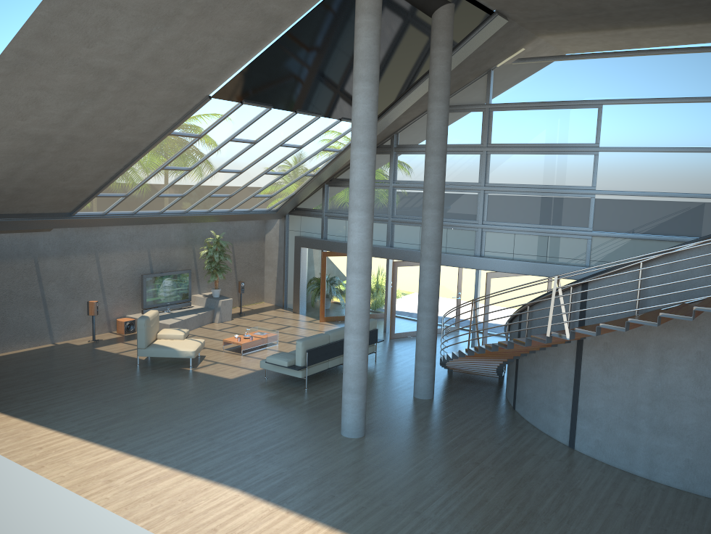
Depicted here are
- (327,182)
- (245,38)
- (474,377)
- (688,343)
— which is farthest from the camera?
(327,182)

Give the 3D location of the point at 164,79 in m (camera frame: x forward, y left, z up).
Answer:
(9.87, 2.94, 2.89)

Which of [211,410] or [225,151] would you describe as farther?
[225,151]

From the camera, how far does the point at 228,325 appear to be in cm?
1712

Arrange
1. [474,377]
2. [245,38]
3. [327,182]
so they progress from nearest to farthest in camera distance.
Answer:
[245,38]
[474,377]
[327,182]

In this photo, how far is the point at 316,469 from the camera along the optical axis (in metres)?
8.74

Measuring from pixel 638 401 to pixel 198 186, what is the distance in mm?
10021

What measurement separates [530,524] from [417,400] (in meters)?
4.29

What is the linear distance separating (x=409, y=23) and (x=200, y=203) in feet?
23.5

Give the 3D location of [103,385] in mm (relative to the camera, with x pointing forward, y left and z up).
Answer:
(11856, 4670, -2194)

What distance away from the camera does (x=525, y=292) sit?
50.5 ft

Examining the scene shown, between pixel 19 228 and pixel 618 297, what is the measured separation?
11133 mm

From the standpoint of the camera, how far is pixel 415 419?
10727 millimetres

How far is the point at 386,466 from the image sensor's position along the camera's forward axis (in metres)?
8.92

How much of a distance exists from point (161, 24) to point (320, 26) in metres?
2.58

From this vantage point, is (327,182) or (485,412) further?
(327,182)

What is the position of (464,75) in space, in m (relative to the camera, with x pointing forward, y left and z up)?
(14.39, -2.45, 4.27)

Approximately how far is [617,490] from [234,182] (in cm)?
1048

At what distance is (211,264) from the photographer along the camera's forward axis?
1750 centimetres

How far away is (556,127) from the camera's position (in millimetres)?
13963

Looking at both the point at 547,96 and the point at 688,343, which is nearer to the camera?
the point at 688,343

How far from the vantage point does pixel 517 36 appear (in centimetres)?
1341

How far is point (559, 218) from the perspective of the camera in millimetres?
14122
